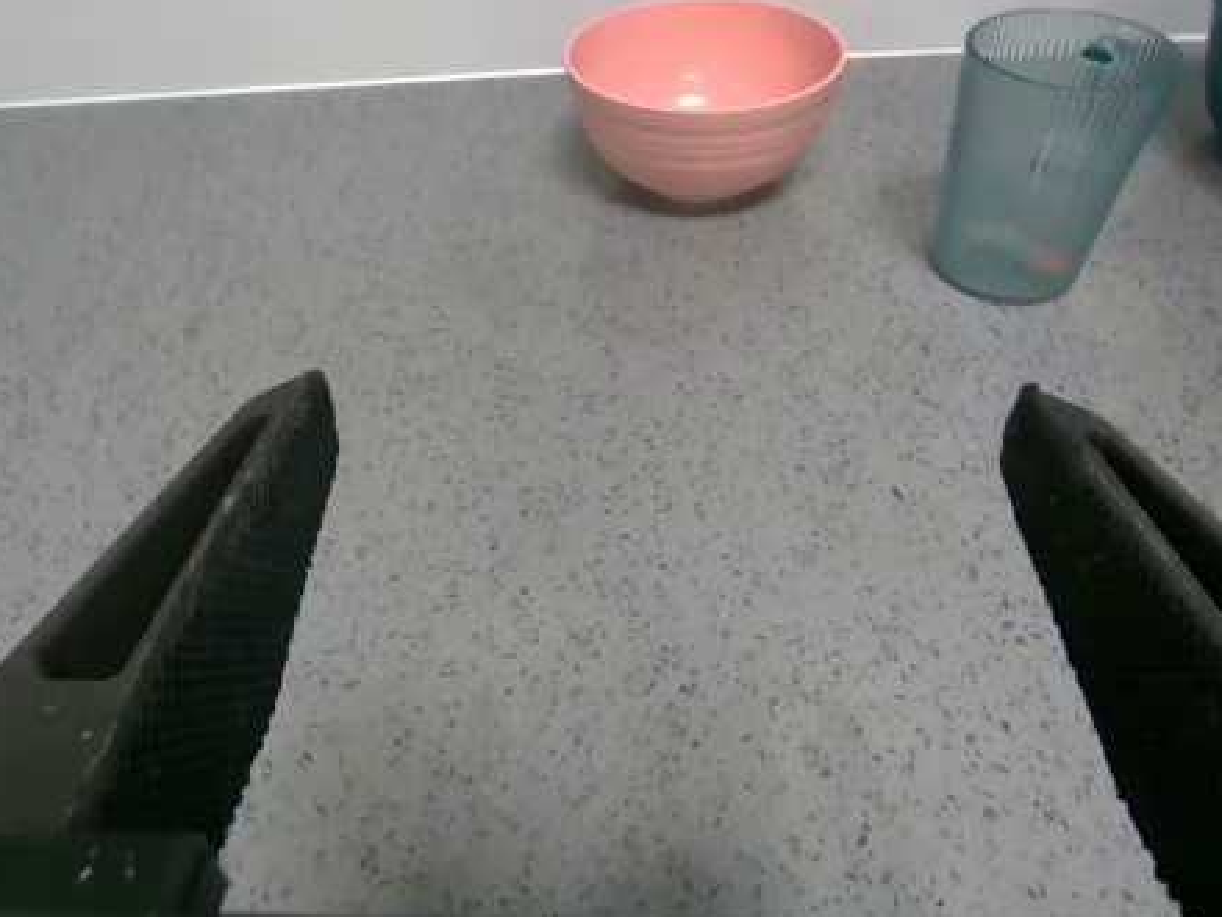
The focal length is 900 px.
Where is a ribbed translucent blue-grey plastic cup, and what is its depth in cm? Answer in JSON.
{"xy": [1034, 215], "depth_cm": 38.9}
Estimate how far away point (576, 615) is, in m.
0.317
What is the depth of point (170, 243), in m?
0.503
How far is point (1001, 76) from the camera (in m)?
0.360
